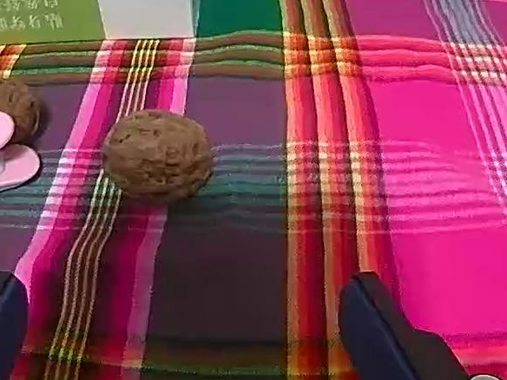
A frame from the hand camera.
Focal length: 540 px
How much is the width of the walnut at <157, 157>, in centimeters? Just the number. 3.2
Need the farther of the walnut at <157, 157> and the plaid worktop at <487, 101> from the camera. plaid worktop
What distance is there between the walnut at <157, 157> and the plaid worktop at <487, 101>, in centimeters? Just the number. 12.7
